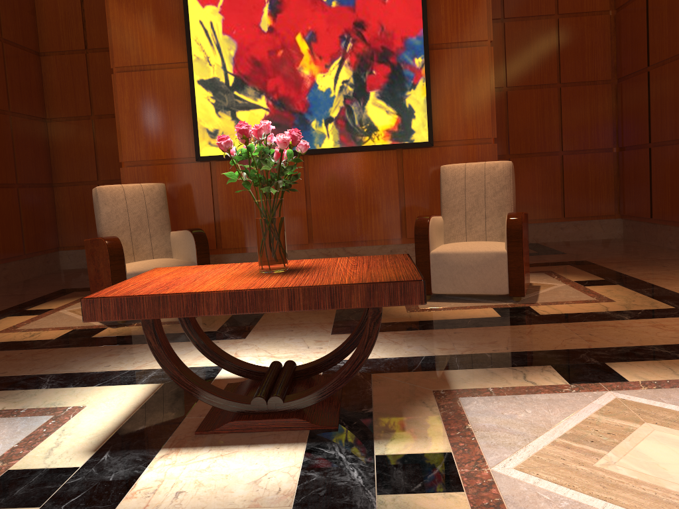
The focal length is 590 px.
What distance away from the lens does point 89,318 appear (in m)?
1.99

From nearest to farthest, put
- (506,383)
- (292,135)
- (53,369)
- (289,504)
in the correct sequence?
(289,504), (292,135), (506,383), (53,369)

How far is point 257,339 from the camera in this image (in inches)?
134

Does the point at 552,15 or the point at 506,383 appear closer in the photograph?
the point at 506,383

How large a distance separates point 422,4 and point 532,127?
284cm

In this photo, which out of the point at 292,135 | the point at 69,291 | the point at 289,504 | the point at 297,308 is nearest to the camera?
the point at 289,504

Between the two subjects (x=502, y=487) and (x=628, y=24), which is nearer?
(x=502, y=487)

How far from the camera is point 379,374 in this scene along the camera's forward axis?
2645mm

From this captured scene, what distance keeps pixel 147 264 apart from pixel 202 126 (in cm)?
135

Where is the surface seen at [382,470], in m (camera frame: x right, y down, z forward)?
(0.13, 0.72, 1.77)

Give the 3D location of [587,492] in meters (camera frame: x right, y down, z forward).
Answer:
(0.67, 0.70, 1.58)

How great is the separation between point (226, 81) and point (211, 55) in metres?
0.24

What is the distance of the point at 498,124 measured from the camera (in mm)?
7031

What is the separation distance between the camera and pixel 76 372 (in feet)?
9.76

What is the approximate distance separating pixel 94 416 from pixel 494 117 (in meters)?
3.83

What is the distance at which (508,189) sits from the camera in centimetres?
433

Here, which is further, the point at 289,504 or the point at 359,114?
the point at 359,114

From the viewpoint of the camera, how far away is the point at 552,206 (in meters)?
7.08

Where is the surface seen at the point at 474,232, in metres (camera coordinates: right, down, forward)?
(1.01, 0.01, 4.38)

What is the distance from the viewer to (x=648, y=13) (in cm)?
608

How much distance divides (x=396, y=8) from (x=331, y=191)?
158cm

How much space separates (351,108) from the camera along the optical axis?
16.0ft

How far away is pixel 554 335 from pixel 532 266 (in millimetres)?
2395
